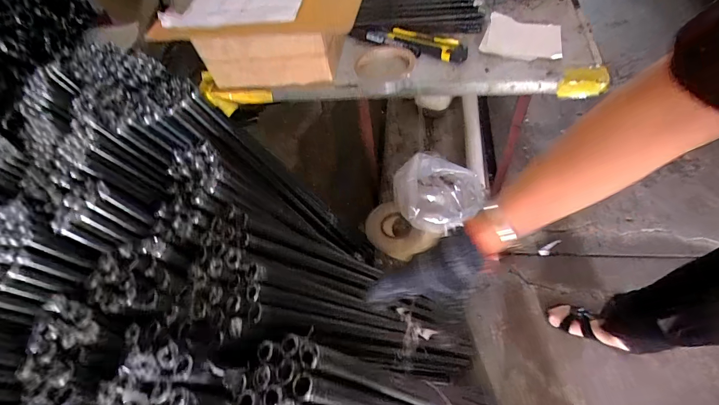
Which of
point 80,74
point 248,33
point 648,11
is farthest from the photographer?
point 648,11

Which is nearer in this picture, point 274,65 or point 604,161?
point 604,161

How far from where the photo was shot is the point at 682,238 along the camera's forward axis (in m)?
1.148

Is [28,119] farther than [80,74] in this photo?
No

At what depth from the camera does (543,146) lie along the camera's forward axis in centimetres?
141.2

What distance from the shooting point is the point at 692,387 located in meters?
0.888

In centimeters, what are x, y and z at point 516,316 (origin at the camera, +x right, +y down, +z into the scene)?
(49.5, 36.0, 109.7)

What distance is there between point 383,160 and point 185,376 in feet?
2.818

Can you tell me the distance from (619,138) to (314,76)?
41.9cm

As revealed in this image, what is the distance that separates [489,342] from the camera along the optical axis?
1076 mm

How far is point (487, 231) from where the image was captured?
37.8 cm

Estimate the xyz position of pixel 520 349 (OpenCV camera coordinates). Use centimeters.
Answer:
(49.0, 44.5, 105.8)

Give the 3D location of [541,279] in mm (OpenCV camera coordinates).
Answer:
(593, 251, 1131)

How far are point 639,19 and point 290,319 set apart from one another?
94.7 cm

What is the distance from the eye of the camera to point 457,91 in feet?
1.677

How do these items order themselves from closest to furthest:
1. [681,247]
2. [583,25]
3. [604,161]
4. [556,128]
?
1. [604,161]
2. [583,25]
3. [681,247]
4. [556,128]

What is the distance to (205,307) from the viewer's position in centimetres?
44.4

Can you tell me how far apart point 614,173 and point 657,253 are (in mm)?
1087

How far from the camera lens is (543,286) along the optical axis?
44.33 inches

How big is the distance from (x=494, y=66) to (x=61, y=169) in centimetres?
63.4

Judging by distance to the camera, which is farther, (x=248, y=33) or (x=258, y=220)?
(x=258, y=220)

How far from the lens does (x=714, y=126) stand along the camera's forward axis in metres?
0.292

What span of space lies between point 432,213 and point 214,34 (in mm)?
675
